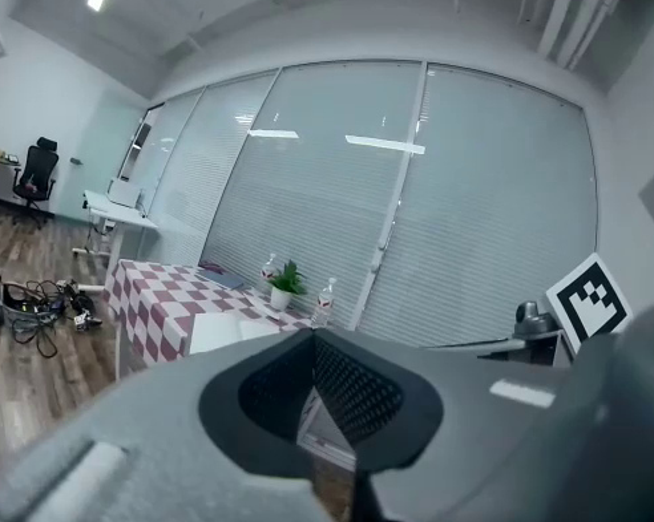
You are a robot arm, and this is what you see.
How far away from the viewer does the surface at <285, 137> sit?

Approx. 110.5 cm

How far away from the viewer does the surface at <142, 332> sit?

Approx. 51.2 cm

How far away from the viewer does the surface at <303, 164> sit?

Approx. 105.0 cm

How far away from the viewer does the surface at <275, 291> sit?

Approx. 89.9 cm

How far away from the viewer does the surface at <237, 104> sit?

Approx. 130.0 cm

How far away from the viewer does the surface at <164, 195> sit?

Approx. 150.2 cm

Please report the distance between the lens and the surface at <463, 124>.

Approx. 79.3 cm

